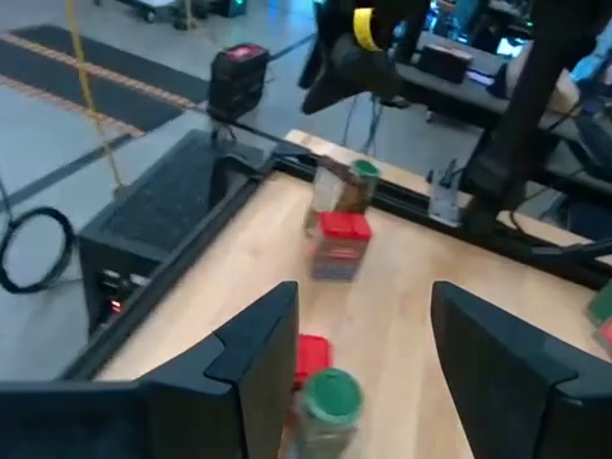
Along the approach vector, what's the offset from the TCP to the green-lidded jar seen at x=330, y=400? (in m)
0.139m

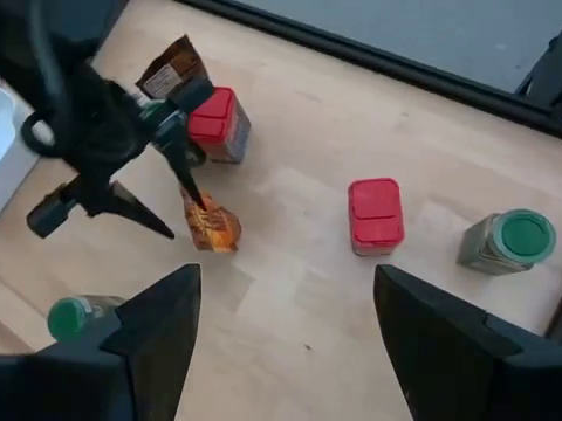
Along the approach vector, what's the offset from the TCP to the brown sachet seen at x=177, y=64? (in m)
0.365m

